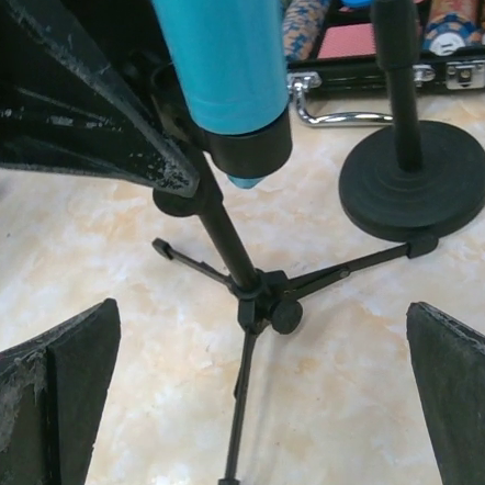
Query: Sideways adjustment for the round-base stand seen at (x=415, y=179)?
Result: I'd say 10.3 cm to the right.
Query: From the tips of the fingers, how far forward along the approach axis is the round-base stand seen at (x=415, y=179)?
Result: 17.2 cm or so.
